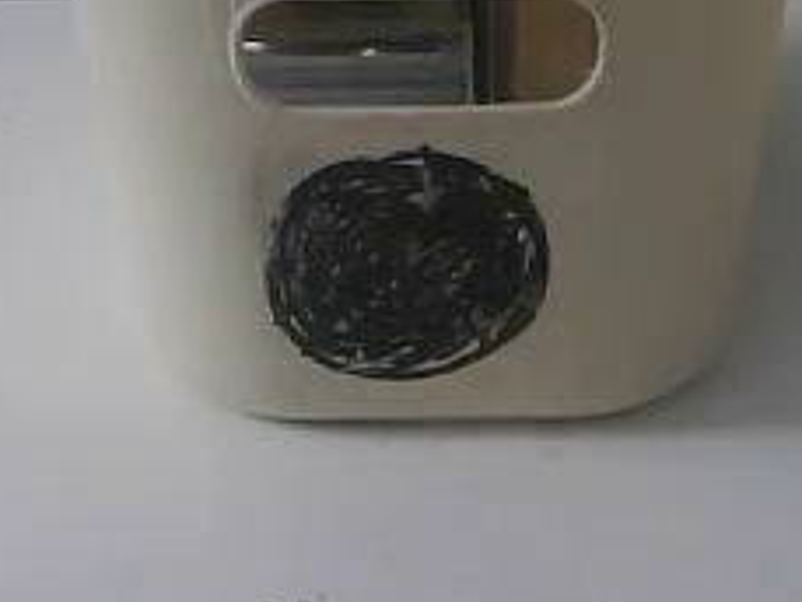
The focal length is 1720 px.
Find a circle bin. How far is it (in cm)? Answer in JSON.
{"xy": [520, 253], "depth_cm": 40.5}
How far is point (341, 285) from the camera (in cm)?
41.2
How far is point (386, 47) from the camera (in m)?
0.388
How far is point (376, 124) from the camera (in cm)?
38.2
